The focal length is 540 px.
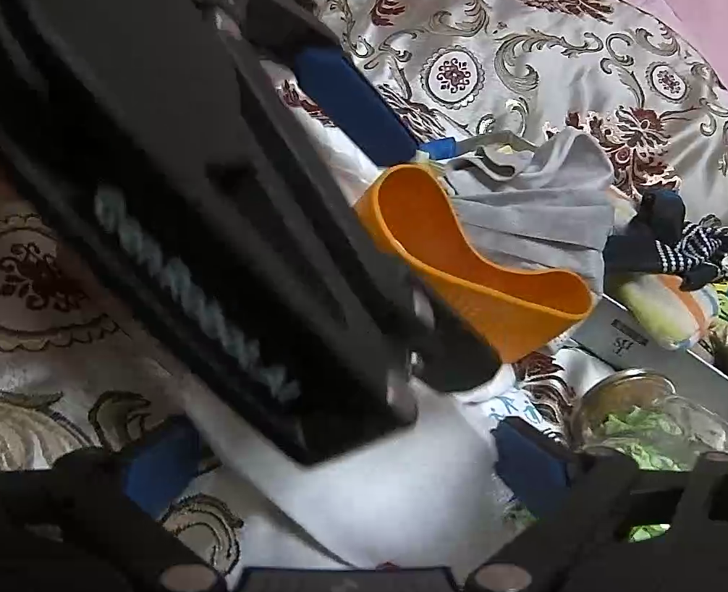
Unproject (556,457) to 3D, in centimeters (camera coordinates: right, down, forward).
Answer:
(4.1, 3.4, 10.5)

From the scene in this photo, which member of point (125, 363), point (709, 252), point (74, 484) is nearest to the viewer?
point (74, 484)

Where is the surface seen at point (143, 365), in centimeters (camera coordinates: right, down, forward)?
(-7.5, 2.4, 17.1)

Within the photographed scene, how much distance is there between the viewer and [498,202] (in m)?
0.244

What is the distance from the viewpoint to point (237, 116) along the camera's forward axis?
7.5 cm

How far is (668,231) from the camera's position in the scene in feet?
0.915

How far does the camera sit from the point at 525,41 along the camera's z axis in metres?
0.540

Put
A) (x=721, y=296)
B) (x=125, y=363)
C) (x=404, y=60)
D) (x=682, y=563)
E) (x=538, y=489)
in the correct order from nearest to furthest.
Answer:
(x=682, y=563)
(x=538, y=489)
(x=125, y=363)
(x=721, y=296)
(x=404, y=60)

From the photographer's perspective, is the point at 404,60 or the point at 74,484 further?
the point at 404,60

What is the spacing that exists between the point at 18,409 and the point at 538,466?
0.136 meters

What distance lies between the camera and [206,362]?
6.6 centimetres

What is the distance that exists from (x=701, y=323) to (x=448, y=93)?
0.352 m

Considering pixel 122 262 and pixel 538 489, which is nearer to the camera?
pixel 122 262

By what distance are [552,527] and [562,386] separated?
0.650ft

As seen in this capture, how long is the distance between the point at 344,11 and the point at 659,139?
361 millimetres

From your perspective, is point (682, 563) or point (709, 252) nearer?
point (682, 563)

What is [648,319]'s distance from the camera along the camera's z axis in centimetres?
24.9

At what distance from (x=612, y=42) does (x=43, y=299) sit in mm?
667

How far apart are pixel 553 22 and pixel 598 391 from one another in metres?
0.520

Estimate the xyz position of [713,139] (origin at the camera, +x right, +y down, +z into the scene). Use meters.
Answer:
(0.401, -0.177, 0.500)

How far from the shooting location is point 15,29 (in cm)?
5.1

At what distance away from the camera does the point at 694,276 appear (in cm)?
25.3

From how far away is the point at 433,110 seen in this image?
0.476 m
